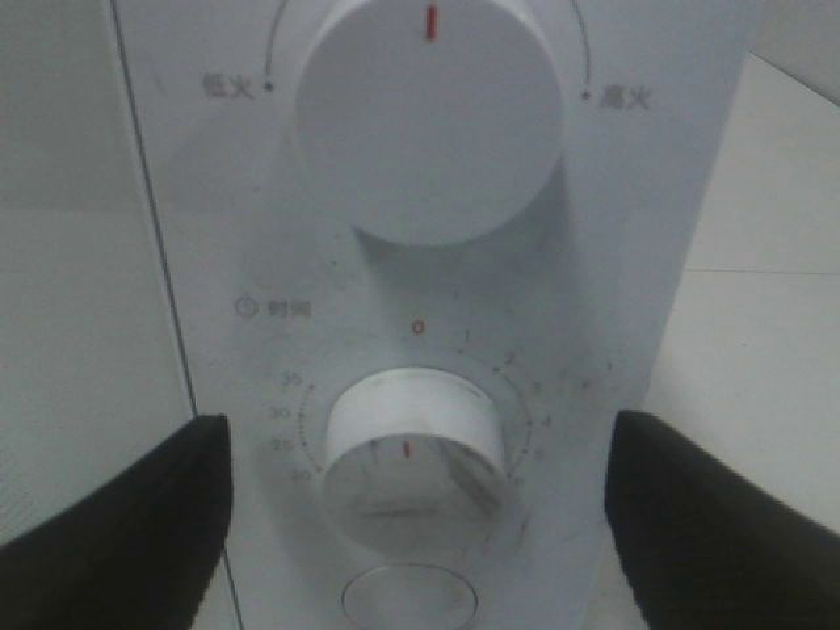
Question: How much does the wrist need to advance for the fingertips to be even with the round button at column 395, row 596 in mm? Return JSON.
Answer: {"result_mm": 31}

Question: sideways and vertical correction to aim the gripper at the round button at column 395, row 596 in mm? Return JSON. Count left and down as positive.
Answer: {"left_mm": 6, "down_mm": 64}

